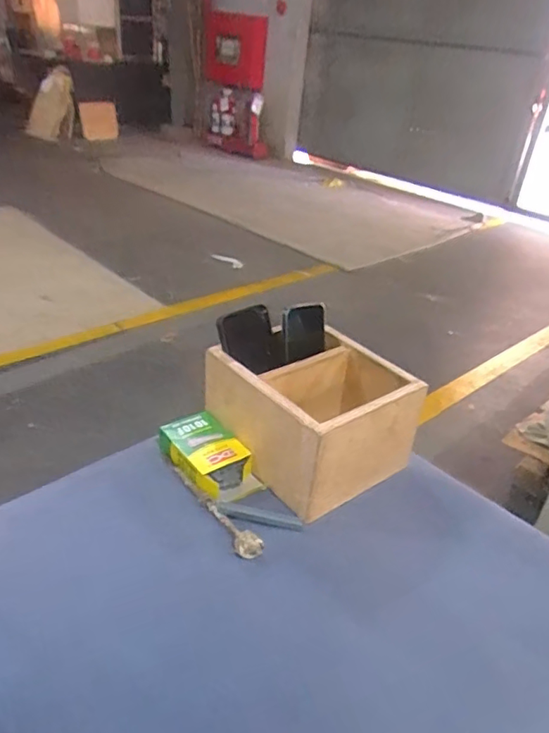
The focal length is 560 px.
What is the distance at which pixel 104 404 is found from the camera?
212.5 cm

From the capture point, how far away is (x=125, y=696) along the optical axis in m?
0.450

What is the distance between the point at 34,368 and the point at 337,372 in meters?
1.822

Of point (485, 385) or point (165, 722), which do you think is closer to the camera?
point (165, 722)

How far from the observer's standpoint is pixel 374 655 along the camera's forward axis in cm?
51.0

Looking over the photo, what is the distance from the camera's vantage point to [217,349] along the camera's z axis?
28.16 inches

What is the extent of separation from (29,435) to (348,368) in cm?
157.6

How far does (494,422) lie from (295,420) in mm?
1882

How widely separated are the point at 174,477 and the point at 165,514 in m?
0.068

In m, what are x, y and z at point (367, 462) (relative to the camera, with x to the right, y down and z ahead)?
(0.114, 0.117, 0.683)

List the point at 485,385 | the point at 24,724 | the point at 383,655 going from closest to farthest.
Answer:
the point at 24,724
the point at 383,655
the point at 485,385

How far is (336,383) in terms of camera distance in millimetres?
760

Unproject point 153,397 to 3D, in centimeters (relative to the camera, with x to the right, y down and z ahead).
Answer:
(-47.3, 12.2, 216.9)

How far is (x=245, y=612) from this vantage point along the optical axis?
1.759 ft

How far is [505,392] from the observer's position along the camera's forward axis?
7.952ft

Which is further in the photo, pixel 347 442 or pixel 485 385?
pixel 485 385

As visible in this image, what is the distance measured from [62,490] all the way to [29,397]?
1561 millimetres

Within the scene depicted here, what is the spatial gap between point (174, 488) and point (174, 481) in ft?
0.055

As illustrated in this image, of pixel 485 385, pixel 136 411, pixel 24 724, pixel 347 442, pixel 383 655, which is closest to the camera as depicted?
pixel 24 724

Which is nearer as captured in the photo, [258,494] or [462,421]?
[258,494]

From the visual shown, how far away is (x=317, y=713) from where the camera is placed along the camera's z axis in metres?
0.463

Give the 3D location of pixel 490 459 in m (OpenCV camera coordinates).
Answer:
(0.760, 0.329, 1.961)

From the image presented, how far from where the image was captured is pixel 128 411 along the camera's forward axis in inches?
83.89
